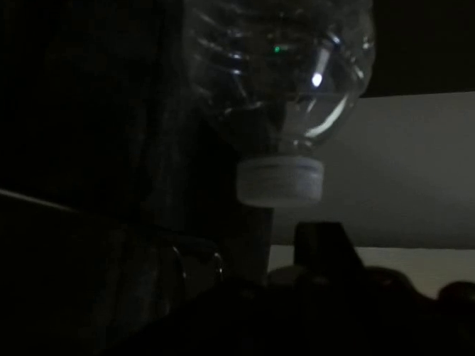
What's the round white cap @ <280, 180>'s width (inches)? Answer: 0.6 in
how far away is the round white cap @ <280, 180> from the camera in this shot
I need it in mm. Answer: 154 mm
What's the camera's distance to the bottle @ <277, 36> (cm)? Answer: 15.4 cm
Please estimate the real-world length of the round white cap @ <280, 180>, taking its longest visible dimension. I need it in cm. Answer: 2.6 cm
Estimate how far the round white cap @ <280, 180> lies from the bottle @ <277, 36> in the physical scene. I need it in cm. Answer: 4.3 cm
